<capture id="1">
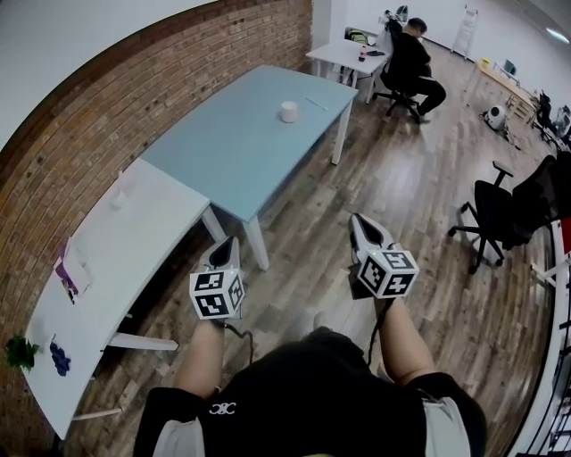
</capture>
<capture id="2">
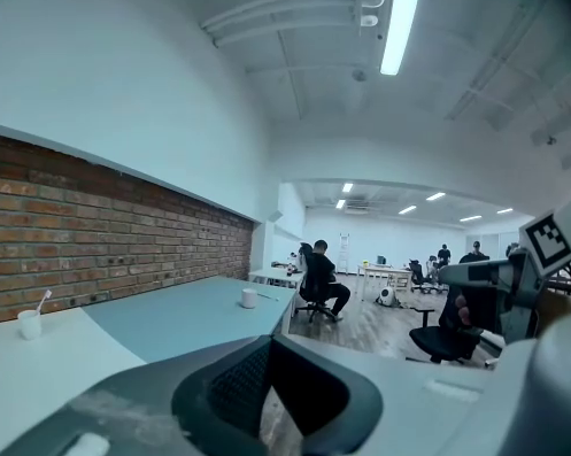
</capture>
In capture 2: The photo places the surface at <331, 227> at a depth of five hundred eighty-three centimetres.
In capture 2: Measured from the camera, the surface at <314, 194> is five hundred fifty-eight centimetres away.
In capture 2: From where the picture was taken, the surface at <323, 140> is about two hundred forty-five centimetres away.
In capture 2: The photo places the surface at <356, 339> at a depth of one hundred eighty-six centimetres.
